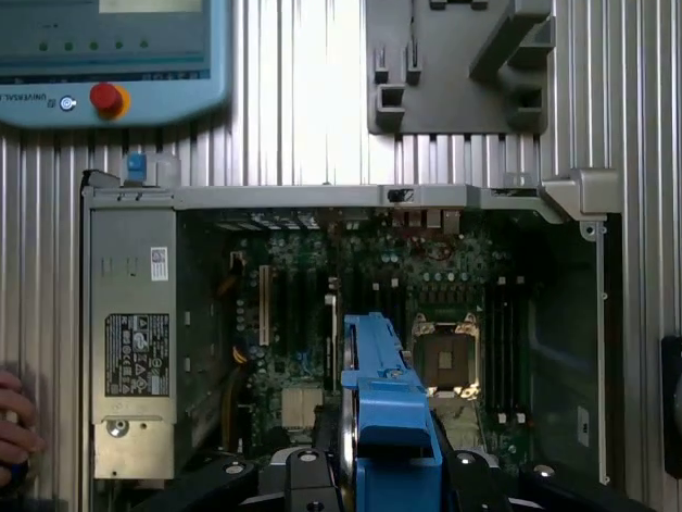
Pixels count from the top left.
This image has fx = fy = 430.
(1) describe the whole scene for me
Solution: An open computer case lies on a ribbed metal surface, with a power supply on the left and a green motherboard inside. A gripper with a blue part reaches in from the bottom edge, and a light blue control panel with a red button and a grey fixture sit along the top. Someone's fingers are visible at the left edge.
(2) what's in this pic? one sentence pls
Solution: A top-down view into an open desktop computer case with its motherboard exposed, lying on a ribbed metal surface with a gripper in the foreground.
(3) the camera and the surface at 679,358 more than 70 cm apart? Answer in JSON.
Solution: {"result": false}
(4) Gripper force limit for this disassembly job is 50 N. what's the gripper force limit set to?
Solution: 50 N
